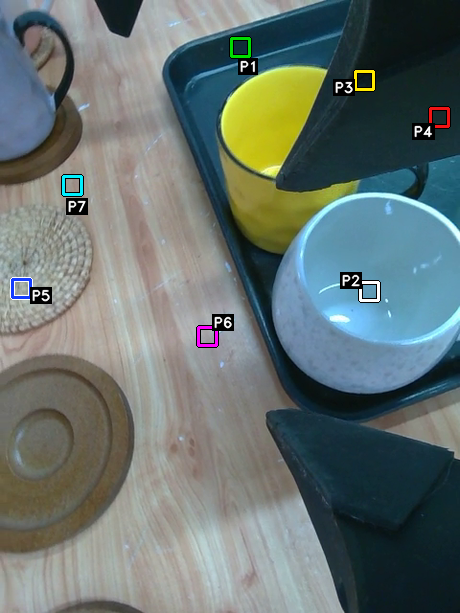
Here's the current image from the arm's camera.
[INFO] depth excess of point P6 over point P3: 17.6 cm
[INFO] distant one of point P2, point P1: point P1
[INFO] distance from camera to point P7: 30.8 cm
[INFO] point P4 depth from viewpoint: 8.7 cm
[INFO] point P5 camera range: 26.8 cm
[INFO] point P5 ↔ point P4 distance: 27.3 cm
